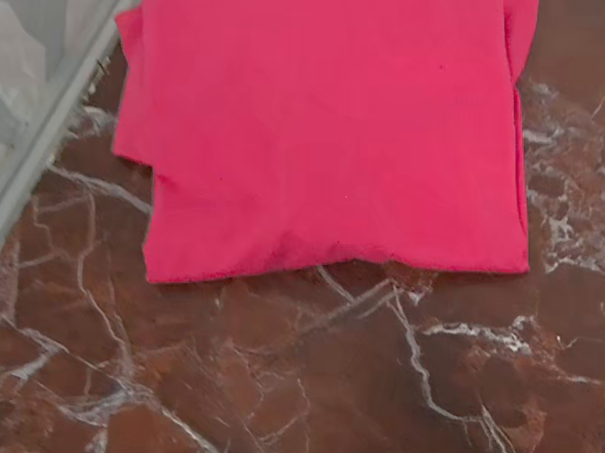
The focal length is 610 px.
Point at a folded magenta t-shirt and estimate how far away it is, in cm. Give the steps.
Location: (325, 95)
Opposite edges: (120, 105), (519, 93)
Size in pixels = √((519 − 120)² + (105 − 93)²) = 399 px
Physical size ≈ 23.0 cm
Depth = focal length × physical size ÷ size in pixels = 610 × 23.0 ÷ 399 = 35.2 cm
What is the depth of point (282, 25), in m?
0.35
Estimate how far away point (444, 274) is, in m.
0.33
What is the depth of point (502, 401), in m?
0.31
